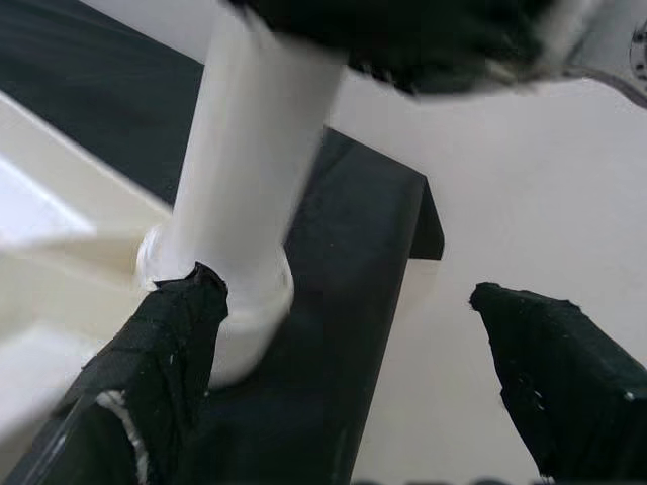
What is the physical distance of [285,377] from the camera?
199 millimetres

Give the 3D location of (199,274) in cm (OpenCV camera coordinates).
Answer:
(-3.0, 0.8, 9.8)

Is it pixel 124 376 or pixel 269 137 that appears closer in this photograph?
pixel 124 376

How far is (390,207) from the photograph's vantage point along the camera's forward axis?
0.384m

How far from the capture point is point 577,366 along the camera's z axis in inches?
2.68

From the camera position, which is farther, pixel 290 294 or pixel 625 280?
pixel 625 280

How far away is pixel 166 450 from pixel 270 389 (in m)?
0.126

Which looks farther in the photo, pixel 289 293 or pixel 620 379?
pixel 289 293

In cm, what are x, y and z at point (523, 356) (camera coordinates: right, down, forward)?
(4.0, 2.3, 8.3)

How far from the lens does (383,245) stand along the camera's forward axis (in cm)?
32.6

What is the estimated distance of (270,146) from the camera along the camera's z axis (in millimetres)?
132

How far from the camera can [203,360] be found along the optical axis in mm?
87

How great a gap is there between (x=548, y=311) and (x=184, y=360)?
69 mm

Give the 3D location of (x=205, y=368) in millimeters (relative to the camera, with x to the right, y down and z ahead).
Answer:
(-26, 27, 89)

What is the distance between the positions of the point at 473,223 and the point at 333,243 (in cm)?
24.8

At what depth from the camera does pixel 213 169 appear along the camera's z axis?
138 millimetres

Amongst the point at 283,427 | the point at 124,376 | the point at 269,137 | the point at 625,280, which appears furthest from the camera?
the point at 625,280

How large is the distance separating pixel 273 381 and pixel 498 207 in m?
0.365

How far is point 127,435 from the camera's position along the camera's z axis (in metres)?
0.061

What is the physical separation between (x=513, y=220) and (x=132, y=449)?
47.5cm

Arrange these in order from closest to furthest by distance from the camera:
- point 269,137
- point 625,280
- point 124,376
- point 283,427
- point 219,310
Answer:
point 124,376
point 219,310
point 269,137
point 283,427
point 625,280

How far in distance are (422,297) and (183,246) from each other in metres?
0.428

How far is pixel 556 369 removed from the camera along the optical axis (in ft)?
0.240
